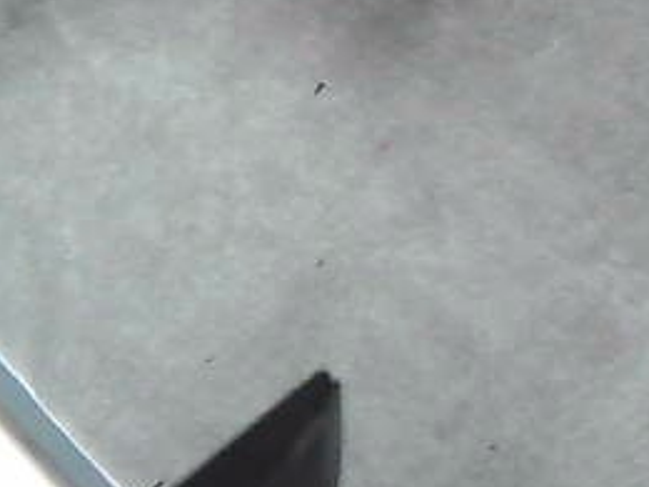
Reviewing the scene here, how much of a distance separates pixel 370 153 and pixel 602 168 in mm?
90

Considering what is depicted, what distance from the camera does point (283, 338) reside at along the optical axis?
0.40 meters

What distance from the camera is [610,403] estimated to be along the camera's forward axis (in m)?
0.34

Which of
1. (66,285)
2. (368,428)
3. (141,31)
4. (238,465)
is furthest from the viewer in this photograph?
(141,31)

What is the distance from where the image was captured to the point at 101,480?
0.41 metres

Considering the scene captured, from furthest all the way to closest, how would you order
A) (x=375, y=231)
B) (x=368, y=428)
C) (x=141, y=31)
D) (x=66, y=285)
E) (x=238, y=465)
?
(x=141, y=31) > (x=66, y=285) > (x=375, y=231) > (x=368, y=428) > (x=238, y=465)

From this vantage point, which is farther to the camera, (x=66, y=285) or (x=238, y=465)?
(x=66, y=285)

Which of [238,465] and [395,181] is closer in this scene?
[238,465]

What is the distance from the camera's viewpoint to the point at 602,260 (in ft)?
1.17

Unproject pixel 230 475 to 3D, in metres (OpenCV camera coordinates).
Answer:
(-0.008, 0.020, 0.101)

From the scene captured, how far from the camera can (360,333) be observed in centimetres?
38.5

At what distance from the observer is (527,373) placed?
13.86 inches

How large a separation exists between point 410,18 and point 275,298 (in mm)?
123

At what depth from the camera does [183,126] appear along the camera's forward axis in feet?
1.53

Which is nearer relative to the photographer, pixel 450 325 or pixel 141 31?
pixel 450 325

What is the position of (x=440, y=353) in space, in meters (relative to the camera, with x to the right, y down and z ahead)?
(0.038, 0.036, 0.369)

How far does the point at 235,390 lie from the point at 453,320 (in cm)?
7.9

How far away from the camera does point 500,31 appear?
0.42m

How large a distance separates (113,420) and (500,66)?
185 millimetres

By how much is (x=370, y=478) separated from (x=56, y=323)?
14.9 cm

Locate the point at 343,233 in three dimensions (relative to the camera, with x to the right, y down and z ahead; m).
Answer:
(0.007, -0.004, 0.407)

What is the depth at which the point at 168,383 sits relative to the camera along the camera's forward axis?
0.41m

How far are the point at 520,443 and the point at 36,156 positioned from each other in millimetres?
253
